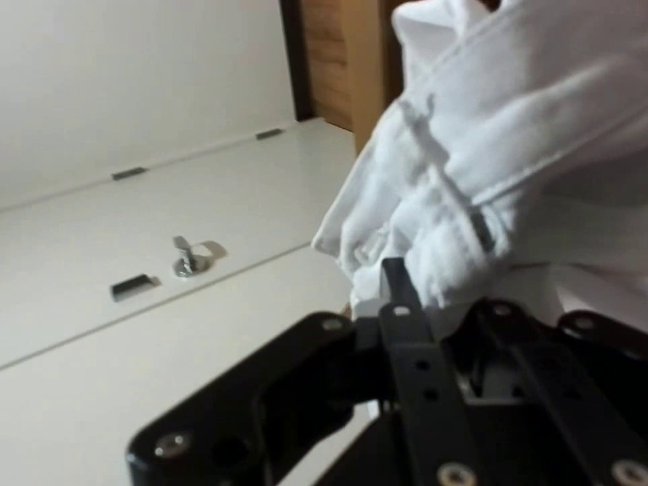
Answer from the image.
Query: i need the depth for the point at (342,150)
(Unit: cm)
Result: Around 192.0 cm.
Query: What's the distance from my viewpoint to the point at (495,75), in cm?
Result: Around 13.0 cm.
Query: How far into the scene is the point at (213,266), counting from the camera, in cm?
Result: Around 130.5 cm.
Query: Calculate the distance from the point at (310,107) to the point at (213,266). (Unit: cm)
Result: Around 116.4 cm.
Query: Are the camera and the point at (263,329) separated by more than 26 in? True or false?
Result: True.
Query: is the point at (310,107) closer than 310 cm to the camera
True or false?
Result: True.
